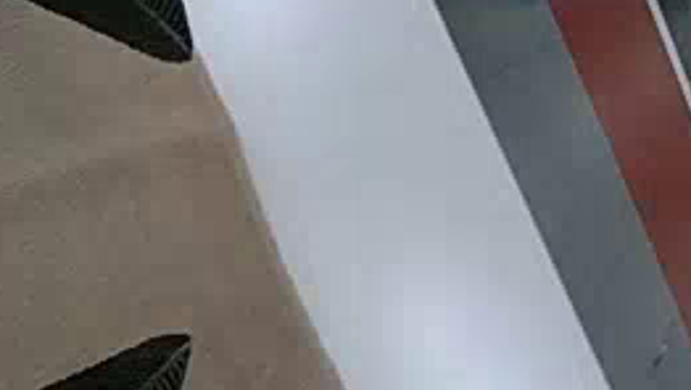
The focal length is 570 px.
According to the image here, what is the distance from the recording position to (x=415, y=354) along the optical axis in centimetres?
39.6

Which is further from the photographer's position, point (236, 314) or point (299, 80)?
point (299, 80)

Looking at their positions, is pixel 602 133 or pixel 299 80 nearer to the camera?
pixel 299 80

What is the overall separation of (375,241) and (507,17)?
5.578ft

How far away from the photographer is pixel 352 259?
0.382 m

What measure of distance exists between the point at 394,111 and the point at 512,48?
1.592 metres

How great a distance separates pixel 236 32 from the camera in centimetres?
36.6

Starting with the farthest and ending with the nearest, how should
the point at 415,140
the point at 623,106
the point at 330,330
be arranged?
1. the point at 623,106
2. the point at 415,140
3. the point at 330,330

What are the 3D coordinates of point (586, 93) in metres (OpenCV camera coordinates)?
(0.919, -0.388, 2.081)

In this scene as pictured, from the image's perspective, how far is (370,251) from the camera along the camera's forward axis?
0.392m

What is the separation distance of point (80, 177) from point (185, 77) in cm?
8.2

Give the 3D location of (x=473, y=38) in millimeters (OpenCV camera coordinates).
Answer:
(402, -491, 1754)

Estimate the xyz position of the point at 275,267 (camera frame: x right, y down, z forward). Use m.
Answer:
(-0.041, 0.044, 0.350)

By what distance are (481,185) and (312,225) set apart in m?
0.166

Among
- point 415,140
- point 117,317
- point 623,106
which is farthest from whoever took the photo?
point 623,106

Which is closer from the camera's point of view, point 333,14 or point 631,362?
point 333,14

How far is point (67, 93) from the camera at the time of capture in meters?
0.306

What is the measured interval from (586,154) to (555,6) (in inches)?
22.64

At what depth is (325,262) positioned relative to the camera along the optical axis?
37.1 centimetres

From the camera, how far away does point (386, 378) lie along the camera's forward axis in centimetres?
38.0

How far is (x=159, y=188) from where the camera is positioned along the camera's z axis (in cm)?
32.2

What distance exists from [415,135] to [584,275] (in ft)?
5.377

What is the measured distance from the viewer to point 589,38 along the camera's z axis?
2.178m
